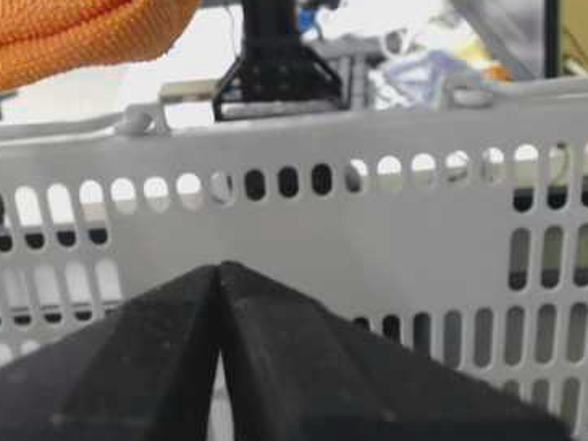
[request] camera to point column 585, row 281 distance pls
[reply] 0.411 m
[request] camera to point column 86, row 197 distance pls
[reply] 0.386 m
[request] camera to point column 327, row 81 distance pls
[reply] 0.792 m
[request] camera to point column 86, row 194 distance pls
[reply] 0.386 m
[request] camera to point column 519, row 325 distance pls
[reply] 0.412 m
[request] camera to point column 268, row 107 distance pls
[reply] 0.775 m
